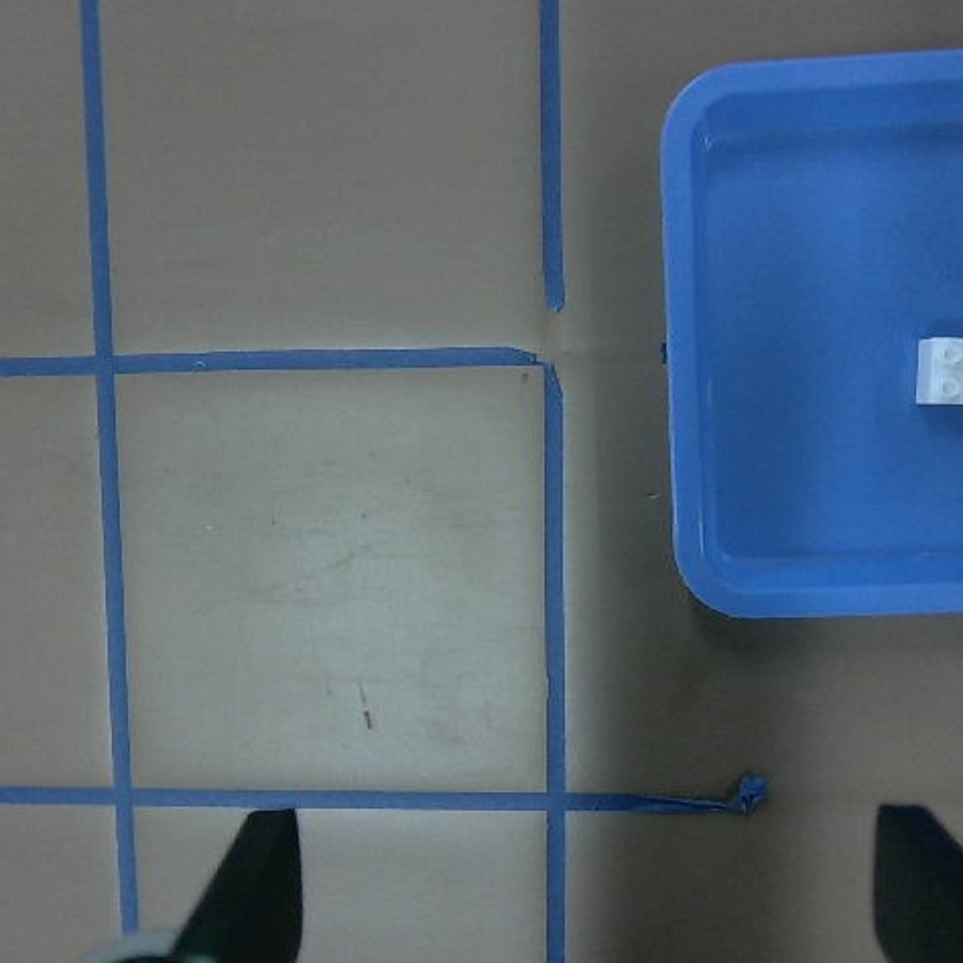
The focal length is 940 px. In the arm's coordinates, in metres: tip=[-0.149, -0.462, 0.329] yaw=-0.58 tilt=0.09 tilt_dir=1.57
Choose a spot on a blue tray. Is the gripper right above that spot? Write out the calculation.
Blue tray: pixel (864, 206)
Spot straight below the gripper: (582, 565)
Offset right in the picture ≈ 0.144 m
Offset up in the picture ≈ 0.179 m
Picture right, in the arm's axes = (cos(yaw), sin(yaw)) = (cos(-0.58), sin(-0.58)) = (0.836, -0.548)
Picture up, in the arm's axes = (-sin(yaw), cos(yaw)) = (0.548, 0.836)
Move = offset right × picture right + offset up × picture up = 0.144 × (0.836, -0.548) + 0.179 × (0.548, 0.836) = (0.218, 0.071) m
Goal = tip + move = (-0.149, -0.462) + (0.218, 0.071) = (0.069, -0.391) m
Distance to move = √(0.218² + 0.071²) = 0.229 m
Lined up (within 0.02 m)? 0.229 ≥ 0.02, so no
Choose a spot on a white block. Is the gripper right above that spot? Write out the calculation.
White block: pixel (957, 368)
Spot straight below the gripper: (582, 565)
Offset right in the picture ≈ 0.183 m
Offset up in the picture ≈ 0.096 m
Picture right, in the arm's axes = (cos(yaw), sin(yaw)) = (cos(-0.58), sin(-0.58)) = (0.836, -0.548)
Picture up, in the arm's axes = (-sin(yaw), cos(yaw)) = (0.548, 0.836)
Move = offset right × picture right + offset up × picture up = 0.183 × (0.836, -0.548) + 0.096 × (0.548, 0.836) = (0.206, -0.020) m
Goal = tip + move = (-0.149, -0.462) + (0.206, -0.020) = (0.057, -0.482) m
Distance to move = √(0.206² + (-0.020)²) = 0.207 m
Lined up (within 0.02 m)? 0.207 ≥ 0.02, so no
